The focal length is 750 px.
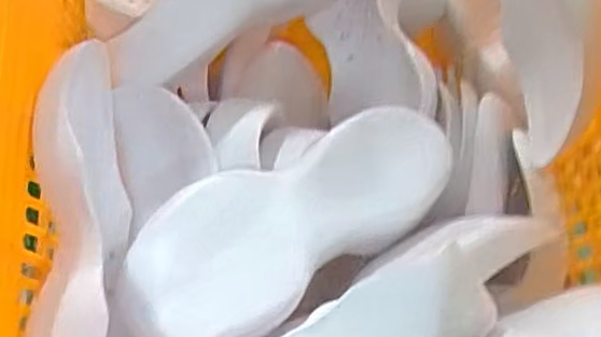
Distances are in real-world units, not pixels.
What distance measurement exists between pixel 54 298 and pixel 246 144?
0.26 m

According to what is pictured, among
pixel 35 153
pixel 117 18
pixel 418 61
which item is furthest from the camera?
pixel 418 61

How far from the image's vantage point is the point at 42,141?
0.55 metres

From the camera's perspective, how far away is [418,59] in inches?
31.29

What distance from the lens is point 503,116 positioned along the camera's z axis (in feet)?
2.42

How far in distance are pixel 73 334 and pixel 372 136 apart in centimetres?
29.9

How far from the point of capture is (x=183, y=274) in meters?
0.57

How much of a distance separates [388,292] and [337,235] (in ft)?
0.51

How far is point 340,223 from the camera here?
23.81 inches

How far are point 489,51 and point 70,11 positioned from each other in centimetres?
43.3

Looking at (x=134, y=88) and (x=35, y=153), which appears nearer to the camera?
(x=35, y=153)

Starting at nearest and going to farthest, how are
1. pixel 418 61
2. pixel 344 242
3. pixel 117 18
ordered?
pixel 344 242, pixel 117 18, pixel 418 61

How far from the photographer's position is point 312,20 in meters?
0.90

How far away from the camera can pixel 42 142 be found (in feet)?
1.81

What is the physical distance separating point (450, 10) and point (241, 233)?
42.3 cm

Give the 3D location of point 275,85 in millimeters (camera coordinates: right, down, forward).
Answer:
(-30, -97, 876)

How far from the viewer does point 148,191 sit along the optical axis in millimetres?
655

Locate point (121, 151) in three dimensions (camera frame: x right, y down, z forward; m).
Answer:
(-0.158, -0.015, 0.657)

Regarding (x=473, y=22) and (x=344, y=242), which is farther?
(x=473, y=22)

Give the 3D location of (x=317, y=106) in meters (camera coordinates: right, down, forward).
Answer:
(0.019, -0.072, 0.869)

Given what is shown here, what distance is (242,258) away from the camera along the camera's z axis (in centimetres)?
57.8

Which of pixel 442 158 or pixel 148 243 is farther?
pixel 442 158

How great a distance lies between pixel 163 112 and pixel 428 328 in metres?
0.33
